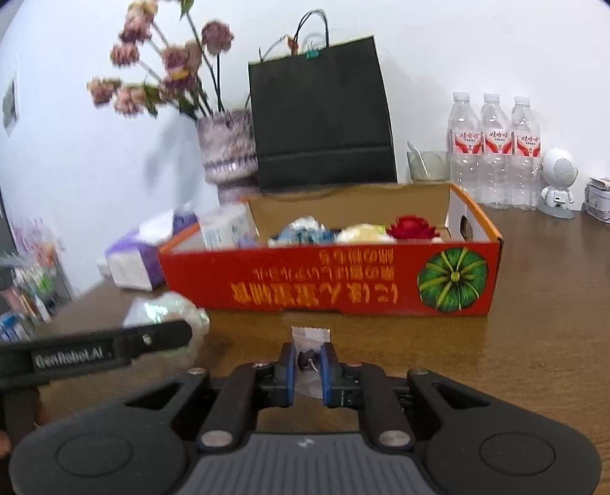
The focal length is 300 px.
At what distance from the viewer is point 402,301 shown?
0.772ft

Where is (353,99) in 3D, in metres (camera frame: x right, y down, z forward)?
(0.080, -0.251, 0.463)

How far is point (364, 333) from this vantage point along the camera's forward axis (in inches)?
9.19

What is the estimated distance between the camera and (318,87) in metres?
0.48

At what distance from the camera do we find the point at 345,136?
1.612 ft

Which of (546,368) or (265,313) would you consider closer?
(546,368)

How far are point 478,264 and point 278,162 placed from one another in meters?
0.42

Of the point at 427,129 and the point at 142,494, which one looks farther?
the point at 427,129

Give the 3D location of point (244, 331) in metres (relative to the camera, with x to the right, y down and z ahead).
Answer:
(-0.055, 0.075, 0.261)

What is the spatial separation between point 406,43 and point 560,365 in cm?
59.0

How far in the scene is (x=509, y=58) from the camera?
404 millimetres

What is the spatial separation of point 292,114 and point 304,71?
88 mm

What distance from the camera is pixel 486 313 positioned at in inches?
8.65

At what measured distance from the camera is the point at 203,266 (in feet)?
0.91

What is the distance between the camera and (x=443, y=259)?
210mm

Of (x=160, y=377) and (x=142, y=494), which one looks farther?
(x=160, y=377)

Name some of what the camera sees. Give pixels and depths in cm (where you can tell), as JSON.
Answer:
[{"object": "black paper bag", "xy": [322, 116], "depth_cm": 49.6}, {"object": "red rose", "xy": [412, 228], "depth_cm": 29.6}, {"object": "small clear packet", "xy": [310, 343]}]

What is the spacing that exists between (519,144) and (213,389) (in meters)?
0.59
